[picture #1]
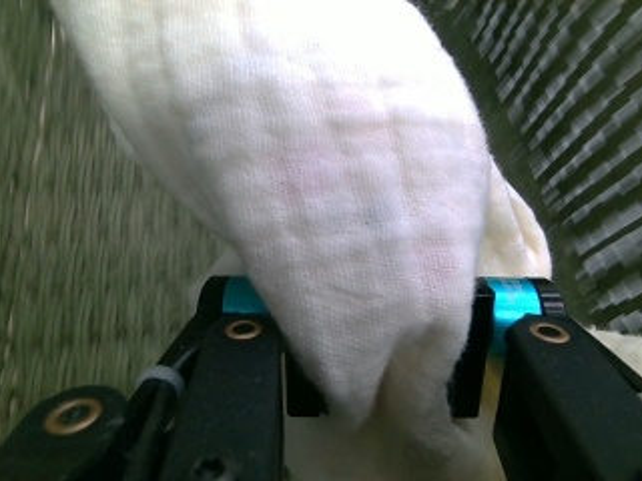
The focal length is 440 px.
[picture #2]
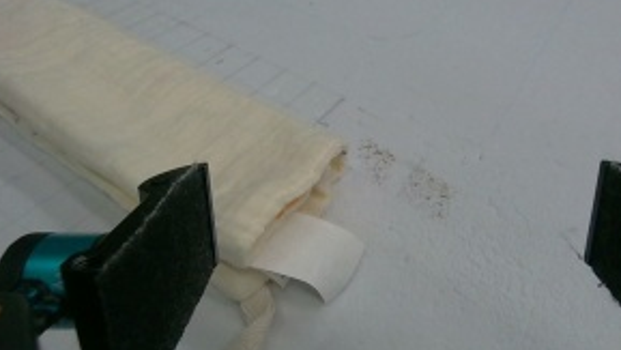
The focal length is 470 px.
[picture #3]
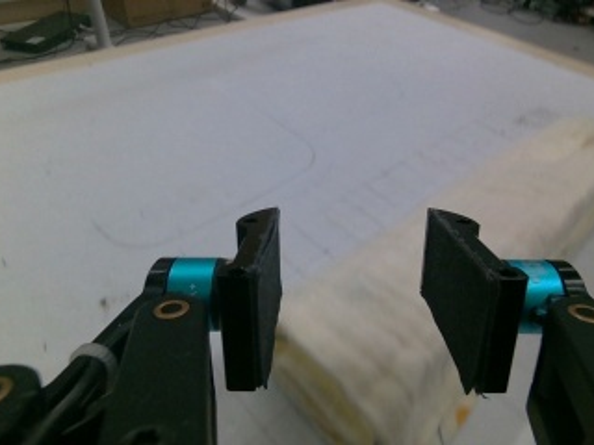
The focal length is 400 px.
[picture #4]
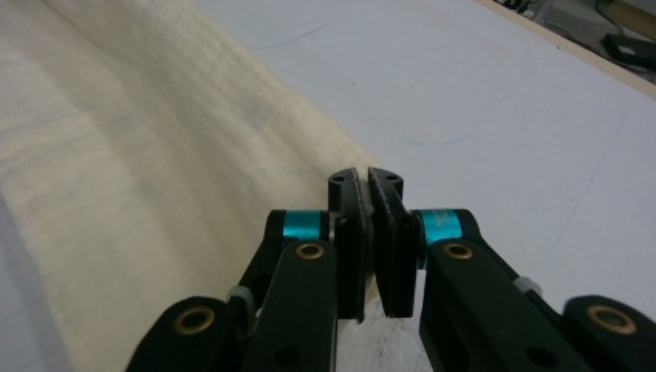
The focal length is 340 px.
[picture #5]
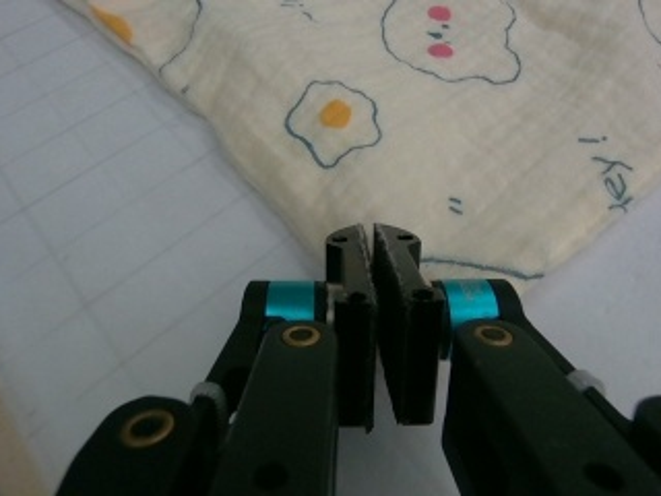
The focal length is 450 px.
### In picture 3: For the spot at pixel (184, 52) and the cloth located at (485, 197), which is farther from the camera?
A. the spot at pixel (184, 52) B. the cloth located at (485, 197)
A

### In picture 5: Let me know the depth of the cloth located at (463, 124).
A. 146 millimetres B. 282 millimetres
A

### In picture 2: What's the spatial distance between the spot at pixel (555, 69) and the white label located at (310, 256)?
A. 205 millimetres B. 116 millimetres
A

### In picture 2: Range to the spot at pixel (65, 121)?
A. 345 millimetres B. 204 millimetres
B

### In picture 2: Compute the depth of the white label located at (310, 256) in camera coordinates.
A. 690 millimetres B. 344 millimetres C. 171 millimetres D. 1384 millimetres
C

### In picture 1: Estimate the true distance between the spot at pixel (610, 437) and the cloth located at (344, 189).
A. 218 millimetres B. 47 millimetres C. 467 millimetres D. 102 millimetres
B

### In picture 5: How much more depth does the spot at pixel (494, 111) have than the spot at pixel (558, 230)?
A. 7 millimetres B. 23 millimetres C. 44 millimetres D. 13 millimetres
B

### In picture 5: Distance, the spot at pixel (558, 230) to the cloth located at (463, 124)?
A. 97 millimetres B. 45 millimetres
B

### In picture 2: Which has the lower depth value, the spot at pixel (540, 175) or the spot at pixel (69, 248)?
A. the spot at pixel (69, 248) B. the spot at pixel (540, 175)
A

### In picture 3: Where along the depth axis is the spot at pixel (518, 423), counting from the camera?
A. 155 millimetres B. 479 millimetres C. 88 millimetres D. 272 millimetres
A

